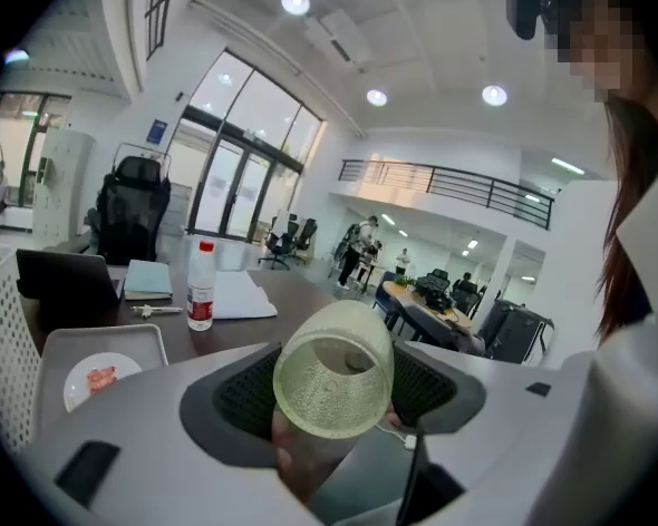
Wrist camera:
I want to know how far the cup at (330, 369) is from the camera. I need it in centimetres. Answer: 8.8 centimetres
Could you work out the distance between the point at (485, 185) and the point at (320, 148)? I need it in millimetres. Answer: 4477 millimetres
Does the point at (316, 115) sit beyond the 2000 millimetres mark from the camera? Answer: yes
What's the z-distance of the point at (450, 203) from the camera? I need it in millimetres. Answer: 3317 millimetres
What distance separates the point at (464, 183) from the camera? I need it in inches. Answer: 122.9 inches
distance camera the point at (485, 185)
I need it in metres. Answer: 2.780 metres
